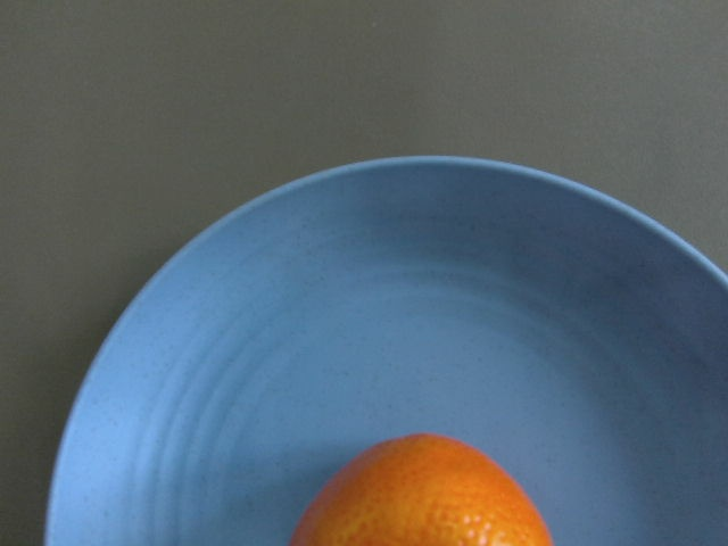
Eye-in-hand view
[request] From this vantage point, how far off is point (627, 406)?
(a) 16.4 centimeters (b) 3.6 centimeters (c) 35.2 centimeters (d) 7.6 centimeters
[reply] a
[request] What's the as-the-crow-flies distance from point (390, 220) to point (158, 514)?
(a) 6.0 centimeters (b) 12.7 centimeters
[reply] b
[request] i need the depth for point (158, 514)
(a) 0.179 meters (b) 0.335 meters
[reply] a
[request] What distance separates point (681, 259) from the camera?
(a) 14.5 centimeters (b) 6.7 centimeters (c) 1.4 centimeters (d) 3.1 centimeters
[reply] a
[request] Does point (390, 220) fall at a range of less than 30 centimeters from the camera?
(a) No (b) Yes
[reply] b
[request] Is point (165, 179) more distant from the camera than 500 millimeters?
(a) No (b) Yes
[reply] a
